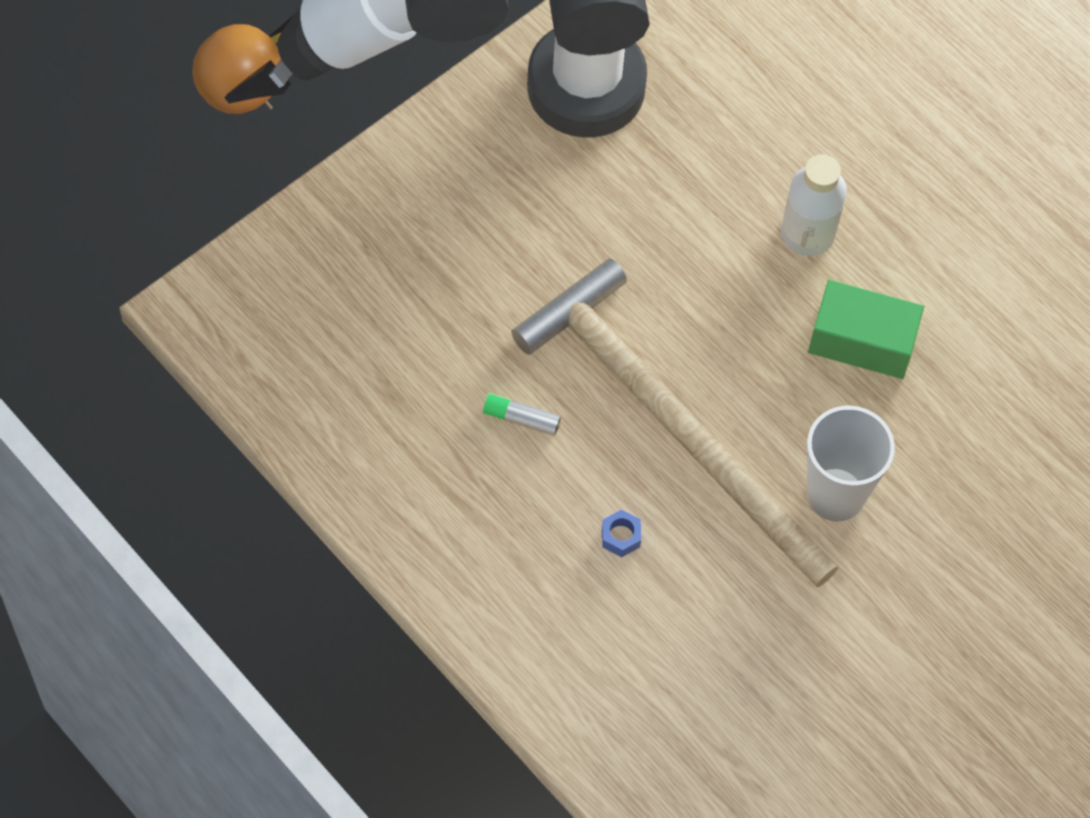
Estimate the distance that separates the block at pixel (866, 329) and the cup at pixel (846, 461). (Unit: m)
0.12

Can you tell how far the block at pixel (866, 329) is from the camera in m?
2.39

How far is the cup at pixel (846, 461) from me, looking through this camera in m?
2.36

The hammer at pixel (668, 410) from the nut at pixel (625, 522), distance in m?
0.11

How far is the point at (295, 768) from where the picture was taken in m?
2.04

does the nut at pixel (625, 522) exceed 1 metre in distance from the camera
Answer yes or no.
Yes.

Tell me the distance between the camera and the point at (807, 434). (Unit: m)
2.39

